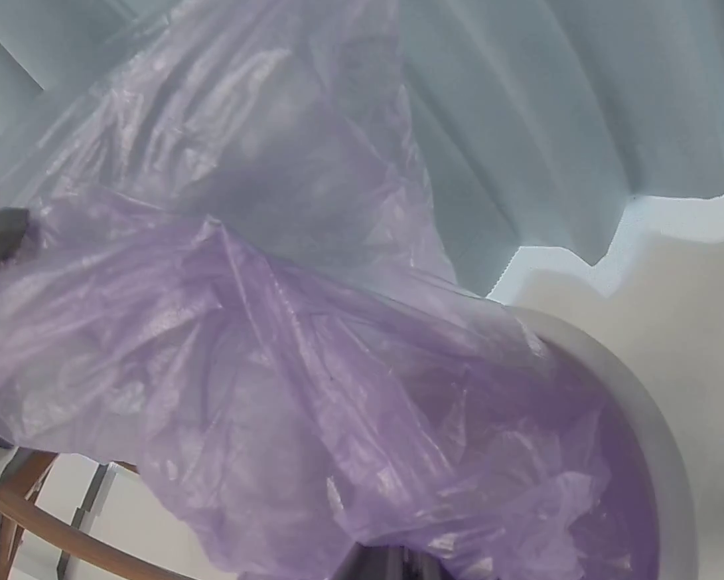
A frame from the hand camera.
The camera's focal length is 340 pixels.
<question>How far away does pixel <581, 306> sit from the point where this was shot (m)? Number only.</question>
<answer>0.364</answer>
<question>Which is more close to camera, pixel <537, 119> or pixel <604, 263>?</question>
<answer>pixel <537, 119></answer>
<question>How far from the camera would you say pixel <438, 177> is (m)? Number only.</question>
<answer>0.425</answer>
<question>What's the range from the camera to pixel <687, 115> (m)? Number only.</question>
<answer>0.244</answer>
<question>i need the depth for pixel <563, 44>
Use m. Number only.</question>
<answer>0.279</answer>
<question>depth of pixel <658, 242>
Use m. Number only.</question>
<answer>0.323</answer>
